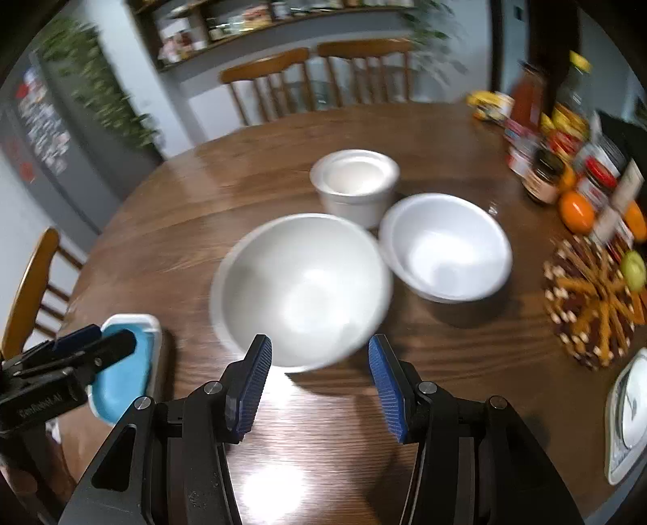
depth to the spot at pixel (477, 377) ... 17.1 cm
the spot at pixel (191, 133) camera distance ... 112.2 cm
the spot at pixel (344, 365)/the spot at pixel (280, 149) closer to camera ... the spot at pixel (344, 365)
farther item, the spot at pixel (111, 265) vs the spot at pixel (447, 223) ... the spot at pixel (111, 265)
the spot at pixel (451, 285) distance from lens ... 21.8 cm
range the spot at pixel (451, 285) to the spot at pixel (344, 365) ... 12.7 cm
